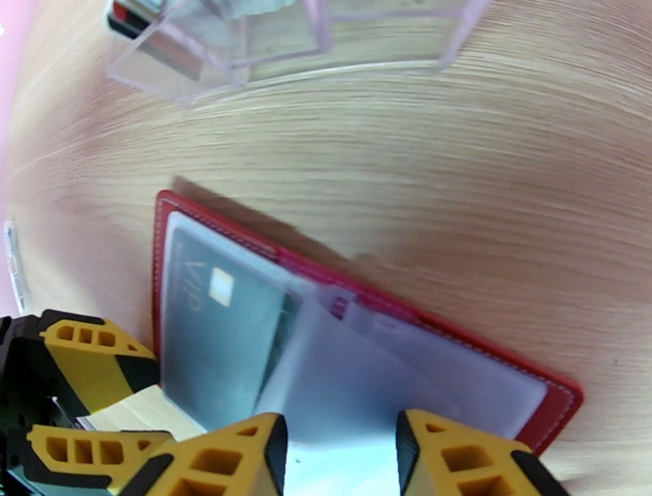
Should the grey-green VIP card seen at column 227, row 305 go left or right, in this view, to end up in line with the gripper?

right

Would translating the wallet seen at column 297, row 319 in the image's +x direction increase its horizontal distance from the gripper? True or false?

false

